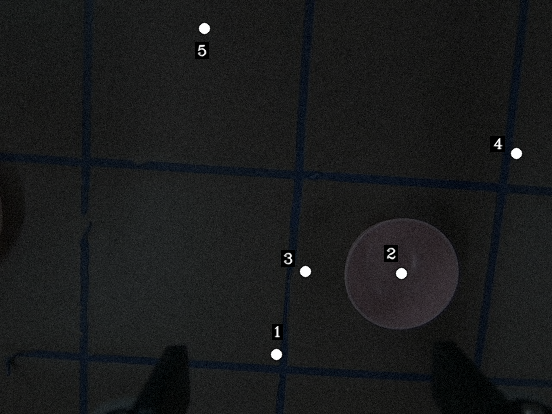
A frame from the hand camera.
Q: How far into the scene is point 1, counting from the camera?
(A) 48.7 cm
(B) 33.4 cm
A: (A)
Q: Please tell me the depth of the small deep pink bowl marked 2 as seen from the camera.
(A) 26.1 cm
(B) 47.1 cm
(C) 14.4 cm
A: (B)
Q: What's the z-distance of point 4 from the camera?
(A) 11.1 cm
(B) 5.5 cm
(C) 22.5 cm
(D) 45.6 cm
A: (D)
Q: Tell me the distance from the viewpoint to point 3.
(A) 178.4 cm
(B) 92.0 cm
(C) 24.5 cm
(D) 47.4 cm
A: (D)
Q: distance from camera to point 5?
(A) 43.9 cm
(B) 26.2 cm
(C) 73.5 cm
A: (A)
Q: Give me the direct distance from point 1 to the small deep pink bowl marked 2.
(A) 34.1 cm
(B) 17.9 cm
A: (B)
